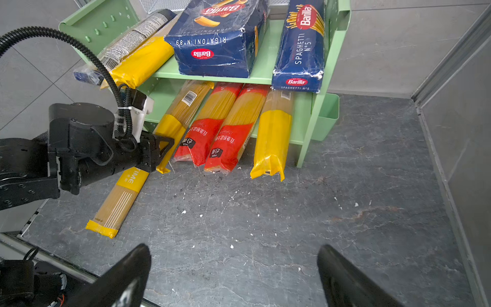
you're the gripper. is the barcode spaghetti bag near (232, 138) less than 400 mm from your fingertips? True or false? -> True
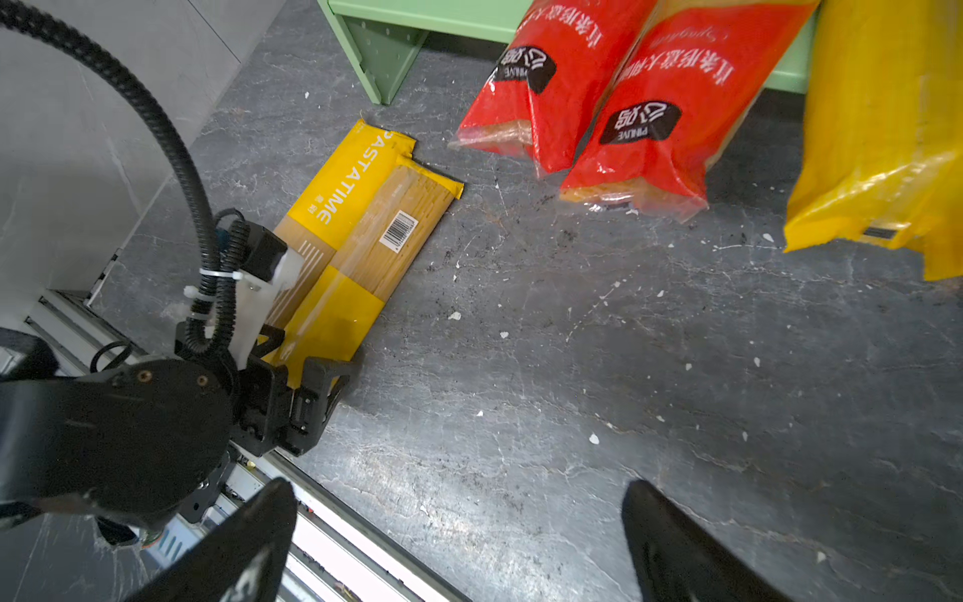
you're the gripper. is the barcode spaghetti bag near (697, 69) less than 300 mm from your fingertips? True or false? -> True
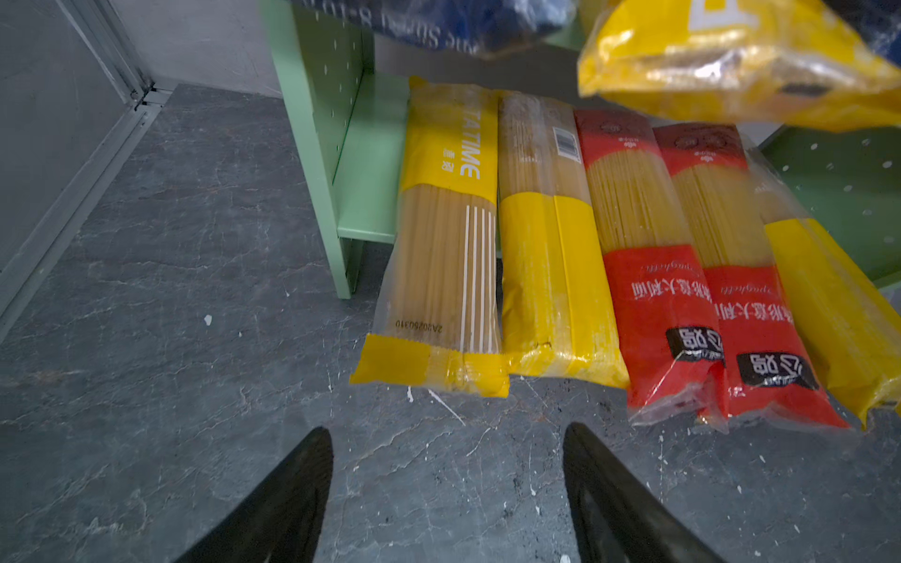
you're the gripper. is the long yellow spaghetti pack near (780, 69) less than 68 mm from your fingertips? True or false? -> False
